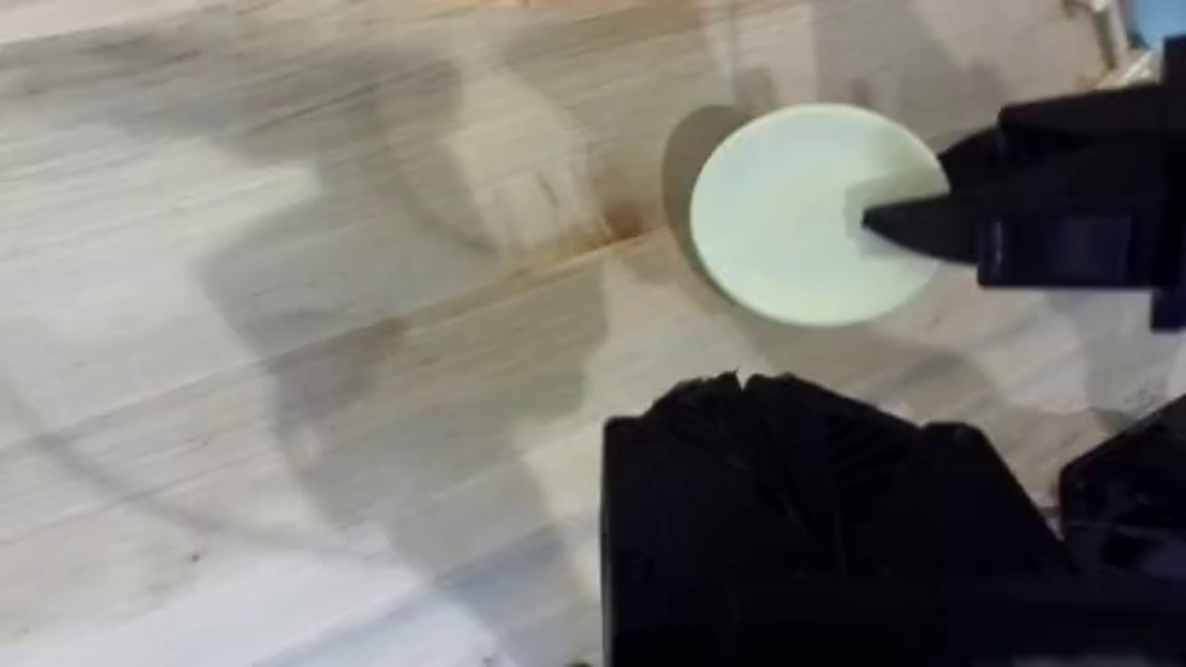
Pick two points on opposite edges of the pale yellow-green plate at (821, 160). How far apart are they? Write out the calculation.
Physical size ≈ 9.5 cm
Edges: (820, 106), (820, 325)
Size in pixels = 325 - 106 = 219 px
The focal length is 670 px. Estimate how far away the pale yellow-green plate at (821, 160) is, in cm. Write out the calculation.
Distance from the camera = focal length × physical size / size in pixels = 670 × 9.5 / 219 = 29.1 cm
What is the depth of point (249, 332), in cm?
29.1
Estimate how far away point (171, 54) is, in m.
0.26
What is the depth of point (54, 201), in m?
0.26
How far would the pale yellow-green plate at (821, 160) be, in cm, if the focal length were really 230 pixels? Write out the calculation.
Distance from the camera = focal length × physical size / size in pixels = 230 × 9.5 / 219 = 10.0 cm
